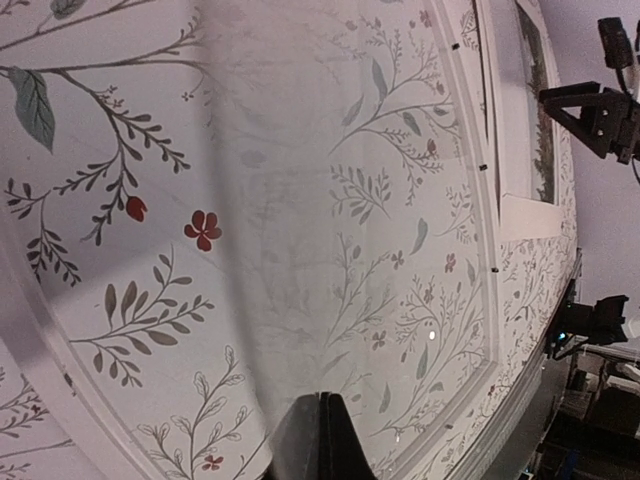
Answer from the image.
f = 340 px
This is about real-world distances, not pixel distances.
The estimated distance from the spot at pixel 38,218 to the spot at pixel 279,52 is 135 mm.
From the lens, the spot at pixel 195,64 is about 132 mm away.
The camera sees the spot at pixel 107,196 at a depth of 117 mm.
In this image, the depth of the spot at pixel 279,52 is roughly 156 mm.
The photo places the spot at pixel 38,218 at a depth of 100 mm.
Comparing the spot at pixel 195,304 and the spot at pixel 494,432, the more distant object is the spot at pixel 494,432.
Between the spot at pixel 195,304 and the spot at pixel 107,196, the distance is 60 mm.
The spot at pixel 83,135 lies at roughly 108 mm from the camera.
